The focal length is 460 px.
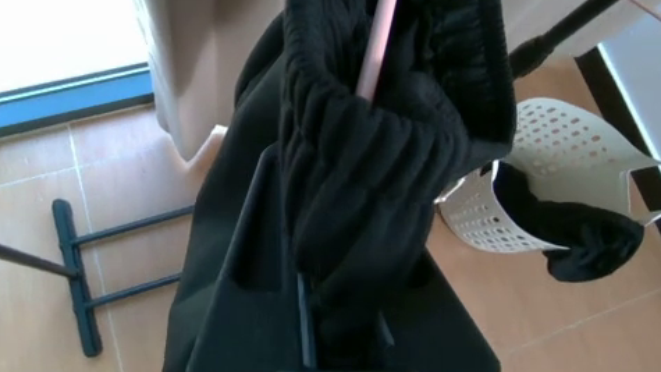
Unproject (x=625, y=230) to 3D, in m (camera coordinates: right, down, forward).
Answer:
(0.671, 0.101, 1.105)

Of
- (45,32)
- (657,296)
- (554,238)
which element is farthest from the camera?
(657,296)

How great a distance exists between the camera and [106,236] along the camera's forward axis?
117.0 centimetres

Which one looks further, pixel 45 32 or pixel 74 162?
pixel 74 162

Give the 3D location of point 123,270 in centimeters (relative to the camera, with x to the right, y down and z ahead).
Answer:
(-55.8, 22.9, 116.5)

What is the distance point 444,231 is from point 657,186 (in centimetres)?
74.2

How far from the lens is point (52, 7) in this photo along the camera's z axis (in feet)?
2.84

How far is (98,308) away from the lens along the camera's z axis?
1122mm

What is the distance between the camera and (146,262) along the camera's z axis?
3.899ft

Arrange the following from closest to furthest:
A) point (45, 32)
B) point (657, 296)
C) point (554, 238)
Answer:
1. point (45, 32)
2. point (554, 238)
3. point (657, 296)

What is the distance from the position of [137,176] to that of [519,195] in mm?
1151

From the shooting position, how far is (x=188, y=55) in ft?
2.57

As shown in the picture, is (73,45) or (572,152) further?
(572,152)

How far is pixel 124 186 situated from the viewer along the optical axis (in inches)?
48.13

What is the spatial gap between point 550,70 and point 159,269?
148.4cm

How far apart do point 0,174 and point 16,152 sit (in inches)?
2.90

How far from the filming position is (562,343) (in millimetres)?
1394

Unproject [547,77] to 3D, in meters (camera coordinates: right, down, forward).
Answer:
(0.764, -0.387, 1.672)

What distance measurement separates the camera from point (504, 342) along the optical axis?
1.36 m

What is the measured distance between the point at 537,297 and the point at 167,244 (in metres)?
1.10

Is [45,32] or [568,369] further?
[568,369]

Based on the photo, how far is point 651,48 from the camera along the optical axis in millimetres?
1533

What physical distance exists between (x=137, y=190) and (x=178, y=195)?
0.12m
